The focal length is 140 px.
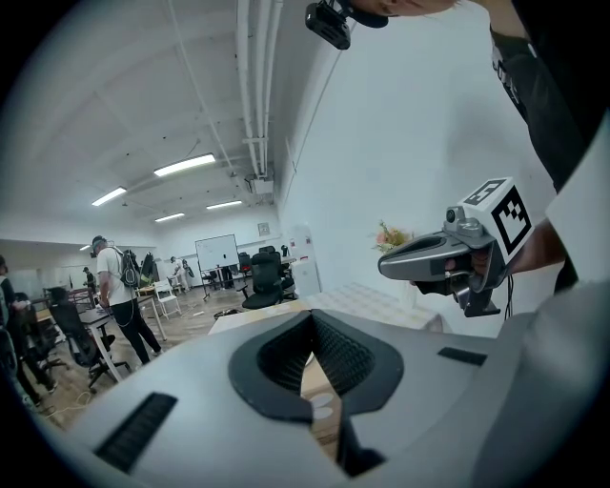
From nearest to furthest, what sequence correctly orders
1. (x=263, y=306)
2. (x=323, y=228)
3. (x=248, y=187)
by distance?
(x=323, y=228), (x=263, y=306), (x=248, y=187)

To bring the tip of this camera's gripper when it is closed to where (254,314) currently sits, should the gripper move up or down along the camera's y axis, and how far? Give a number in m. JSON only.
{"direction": "down", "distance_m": 0.365}

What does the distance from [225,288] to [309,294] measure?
3.89 m

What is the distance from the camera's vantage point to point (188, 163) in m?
1.88

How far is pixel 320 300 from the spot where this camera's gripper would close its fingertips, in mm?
734

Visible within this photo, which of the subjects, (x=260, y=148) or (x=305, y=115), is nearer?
(x=305, y=115)

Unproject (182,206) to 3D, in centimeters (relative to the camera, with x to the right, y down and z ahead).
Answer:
(-423.0, -120.2, 397.7)

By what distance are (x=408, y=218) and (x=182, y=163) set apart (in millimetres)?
3091

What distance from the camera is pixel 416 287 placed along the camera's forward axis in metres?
0.46

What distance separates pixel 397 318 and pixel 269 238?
4750 millimetres

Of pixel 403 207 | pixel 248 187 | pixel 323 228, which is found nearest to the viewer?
pixel 403 207

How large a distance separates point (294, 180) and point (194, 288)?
510.9 centimetres

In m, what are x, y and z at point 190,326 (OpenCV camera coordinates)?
(-2.131, 1.577, 1.993)

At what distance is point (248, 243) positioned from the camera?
4.72 metres

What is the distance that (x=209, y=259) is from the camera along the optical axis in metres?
3.71

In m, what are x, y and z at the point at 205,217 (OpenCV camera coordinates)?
(-3.528, -0.828, 4.429)

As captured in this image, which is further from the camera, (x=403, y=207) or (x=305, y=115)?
(x=305, y=115)

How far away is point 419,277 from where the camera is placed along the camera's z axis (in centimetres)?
13.4

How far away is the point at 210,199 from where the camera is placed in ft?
14.24

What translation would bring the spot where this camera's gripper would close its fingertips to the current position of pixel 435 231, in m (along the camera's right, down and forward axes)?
(0.424, -0.087, 0.273)

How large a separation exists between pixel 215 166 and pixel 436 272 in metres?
4.24

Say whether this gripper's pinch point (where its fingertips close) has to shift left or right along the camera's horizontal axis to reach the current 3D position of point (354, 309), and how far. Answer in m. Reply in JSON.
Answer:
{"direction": "right", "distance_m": 0.214}

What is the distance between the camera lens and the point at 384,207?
599 mm

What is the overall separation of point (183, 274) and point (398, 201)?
595.1 centimetres

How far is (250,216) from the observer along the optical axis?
15.764 ft

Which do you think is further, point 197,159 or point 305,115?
point 197,159

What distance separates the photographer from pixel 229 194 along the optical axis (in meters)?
4.53
